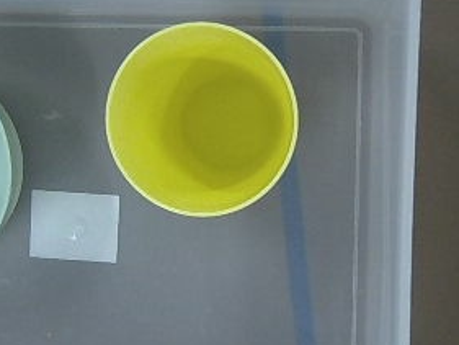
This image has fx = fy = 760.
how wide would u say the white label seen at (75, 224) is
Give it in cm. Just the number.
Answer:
4.6
